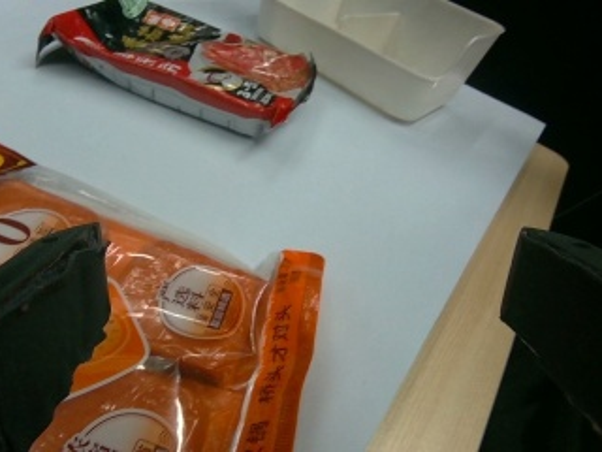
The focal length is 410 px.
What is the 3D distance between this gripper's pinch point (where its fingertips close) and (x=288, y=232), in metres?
0.13

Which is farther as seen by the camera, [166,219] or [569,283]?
[166,219]

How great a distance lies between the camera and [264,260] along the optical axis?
221mm

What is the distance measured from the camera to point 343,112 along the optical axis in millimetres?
393

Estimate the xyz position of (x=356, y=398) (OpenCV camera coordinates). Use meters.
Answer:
(0.024, 0.076, 0.183)

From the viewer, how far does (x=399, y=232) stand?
0.28m

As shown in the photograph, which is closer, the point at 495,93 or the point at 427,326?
the point at 427,326

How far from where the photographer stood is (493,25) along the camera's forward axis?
17.25 inches

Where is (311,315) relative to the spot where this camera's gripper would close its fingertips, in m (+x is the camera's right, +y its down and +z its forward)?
(0.003, 0.031, 0.059)

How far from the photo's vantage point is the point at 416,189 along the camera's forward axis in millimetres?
333

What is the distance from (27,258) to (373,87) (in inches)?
15.10

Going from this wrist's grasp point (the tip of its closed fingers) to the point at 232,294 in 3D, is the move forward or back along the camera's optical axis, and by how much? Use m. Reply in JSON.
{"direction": "forward", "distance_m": 0.057}

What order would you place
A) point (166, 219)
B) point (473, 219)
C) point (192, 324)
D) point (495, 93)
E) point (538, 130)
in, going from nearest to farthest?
point (192, 324)
point (166, 219)
point (473, 219)
point (538, 130)
point (495, 93)

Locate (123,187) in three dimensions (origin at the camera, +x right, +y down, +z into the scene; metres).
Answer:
(-0.102, -0.022, 0.226)

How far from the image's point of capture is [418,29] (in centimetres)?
47.9

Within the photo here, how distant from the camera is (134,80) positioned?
0.952ft

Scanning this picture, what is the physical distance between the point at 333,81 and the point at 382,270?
25.9 centimetres

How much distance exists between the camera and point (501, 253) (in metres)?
0.34

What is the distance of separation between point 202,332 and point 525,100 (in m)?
0.62

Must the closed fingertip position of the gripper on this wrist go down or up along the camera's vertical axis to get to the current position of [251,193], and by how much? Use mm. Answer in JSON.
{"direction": "up", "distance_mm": 28}

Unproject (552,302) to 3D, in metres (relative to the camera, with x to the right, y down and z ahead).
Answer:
(0.046, 0.014, 0.080)

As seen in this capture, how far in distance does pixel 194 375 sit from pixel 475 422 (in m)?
0.15

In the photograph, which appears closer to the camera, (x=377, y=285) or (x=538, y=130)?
(x=377, y=285)

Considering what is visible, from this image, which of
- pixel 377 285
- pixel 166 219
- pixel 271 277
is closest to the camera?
pixel 271 277

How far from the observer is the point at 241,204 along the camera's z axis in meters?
0.25

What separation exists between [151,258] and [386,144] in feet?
0.85

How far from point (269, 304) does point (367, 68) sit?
0.29 m
